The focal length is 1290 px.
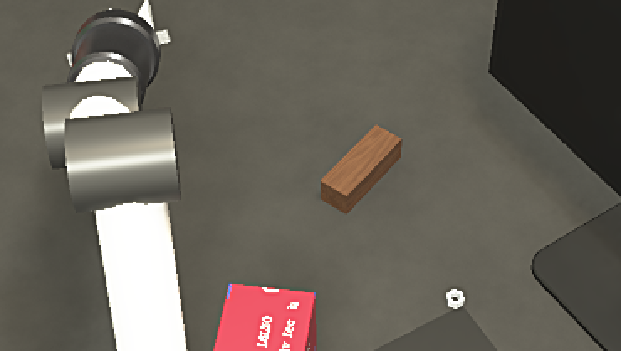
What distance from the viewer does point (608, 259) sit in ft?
4.329

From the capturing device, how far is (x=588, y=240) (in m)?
1.335

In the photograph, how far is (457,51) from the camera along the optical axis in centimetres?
153.2

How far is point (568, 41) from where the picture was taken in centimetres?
121.9

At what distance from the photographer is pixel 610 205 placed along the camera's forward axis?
4.519 feet

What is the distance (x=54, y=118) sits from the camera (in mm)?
1044

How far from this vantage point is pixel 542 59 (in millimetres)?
1271

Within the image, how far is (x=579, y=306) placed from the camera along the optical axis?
128.3cm

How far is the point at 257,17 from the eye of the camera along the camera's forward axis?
5.164 feet

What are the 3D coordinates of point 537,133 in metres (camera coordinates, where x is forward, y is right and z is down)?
(1.446, 0.257, -0.047)
